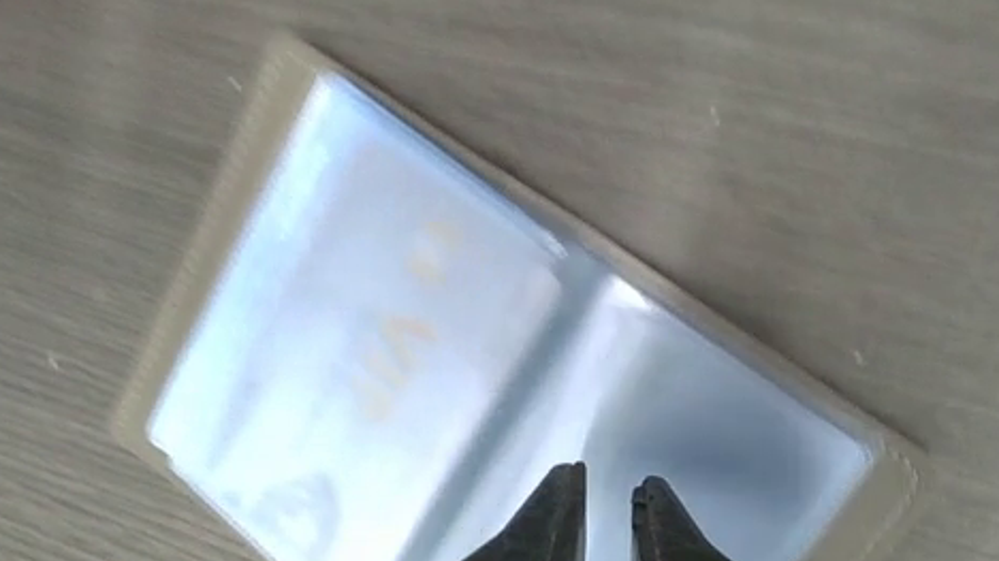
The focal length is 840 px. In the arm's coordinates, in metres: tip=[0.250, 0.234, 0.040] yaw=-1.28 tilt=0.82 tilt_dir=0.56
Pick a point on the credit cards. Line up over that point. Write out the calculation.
Credit cards: pixel (372, 361)
Spot straight below the gripper: (635, 471)
Error right in the picture ≈ -0.054 m
Error up in the picture ≈ 0.022 m
Picture right, in the arm's axes = (cos(yaw), sin(yaw)) = (cos(-1.28), sin(-1.28)) = (0.287, -0.958)
Picture up, in the arm's axes = (-sin(yaw), cos(yaw)) = (0.958, 0.287)
Move = error right · picture right + error up · picture up = -0.054 · (0.287, -0.958) + 0.022 · (0.958, 0.287) = (0.006, 0.058) m
Target = tip + move = (0.250, 0.234) + (0.006, 0.058) = (0.256, 0.292) m
Length of the move = √(0.006² + 0.058²) = 0.058 m
Lined up before the move (within 0.02 m)? 0.058 ≥ 0.02, so no
